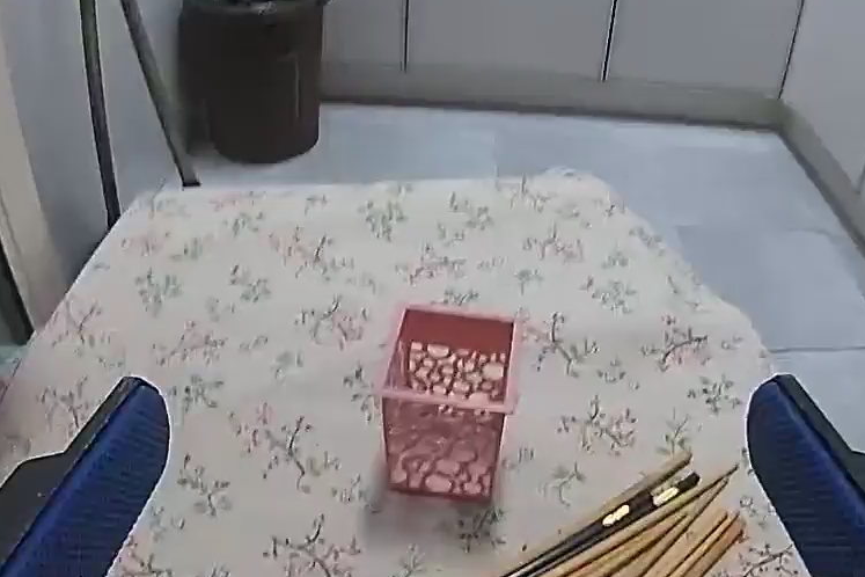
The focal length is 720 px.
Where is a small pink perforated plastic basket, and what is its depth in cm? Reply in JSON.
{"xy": [426, 401], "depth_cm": 37.5}
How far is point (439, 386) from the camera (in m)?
0.47
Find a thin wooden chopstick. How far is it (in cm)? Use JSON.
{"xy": [723, 542], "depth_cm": 39.5}
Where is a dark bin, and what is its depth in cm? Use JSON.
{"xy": [253, 24], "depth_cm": 111.2}
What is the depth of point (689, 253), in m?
1.12
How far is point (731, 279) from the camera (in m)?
1.07
